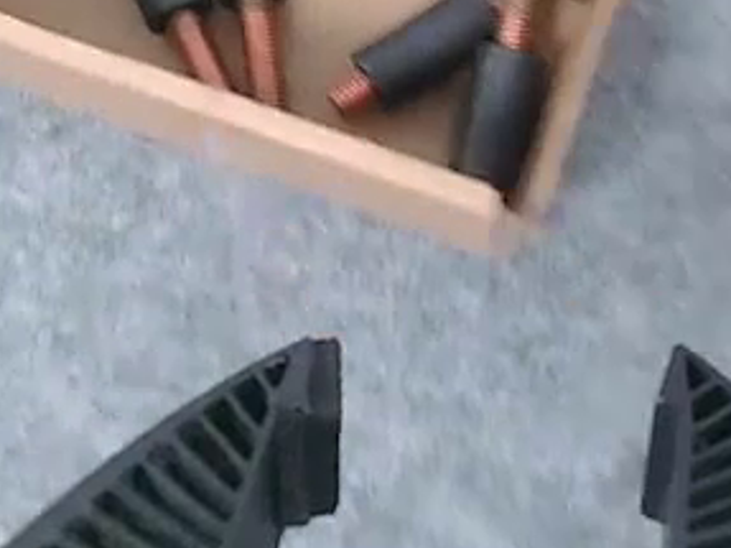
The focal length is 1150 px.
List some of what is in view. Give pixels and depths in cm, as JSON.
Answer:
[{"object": "cardboard box", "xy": [100, 80], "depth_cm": 23.2}]

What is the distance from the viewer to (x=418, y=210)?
0.804ft

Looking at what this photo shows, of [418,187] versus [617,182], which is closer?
[418,187]

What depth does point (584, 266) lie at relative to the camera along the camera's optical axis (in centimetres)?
28.3

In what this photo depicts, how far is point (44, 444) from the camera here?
290 millimetres

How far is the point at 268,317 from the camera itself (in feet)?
0.948

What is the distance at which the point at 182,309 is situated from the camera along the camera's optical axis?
0.291m

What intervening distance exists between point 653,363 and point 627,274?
2.3 cm

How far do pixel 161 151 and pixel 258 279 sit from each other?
4.2 centimetres

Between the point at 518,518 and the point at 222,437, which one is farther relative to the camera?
the point at 518,518

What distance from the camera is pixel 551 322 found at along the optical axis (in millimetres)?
282

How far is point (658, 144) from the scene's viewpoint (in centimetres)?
28.5

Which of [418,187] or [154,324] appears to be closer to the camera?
[418,187]

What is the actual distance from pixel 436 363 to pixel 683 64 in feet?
0.324

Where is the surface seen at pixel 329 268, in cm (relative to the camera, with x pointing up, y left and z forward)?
(0.1, 0.9, 28.9)

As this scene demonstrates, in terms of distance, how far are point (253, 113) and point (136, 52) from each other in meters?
0.087

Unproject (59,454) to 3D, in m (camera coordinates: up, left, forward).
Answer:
(-0.044, 0.074, 0.290)

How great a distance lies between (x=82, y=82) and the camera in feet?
0.808
